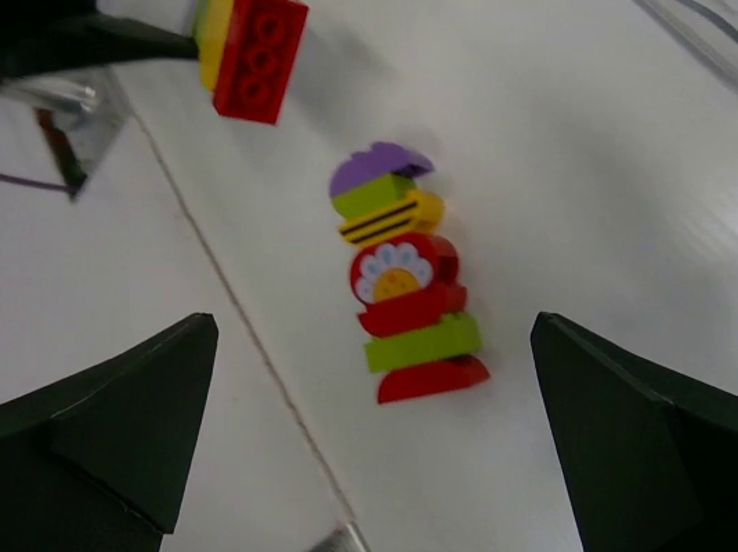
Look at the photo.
1. In a swap of the green lego located at x=453, y=338 and the red lego located at x=267, y=25, is the red lego located at x=267, y=25's trip across the image toward the right or left?
right
2. If you cropped inward from the left edge of this photo, which would be cut off first, the red lego located at x=267, y=25 or the green lego located at x=453, y=338?
the red lego
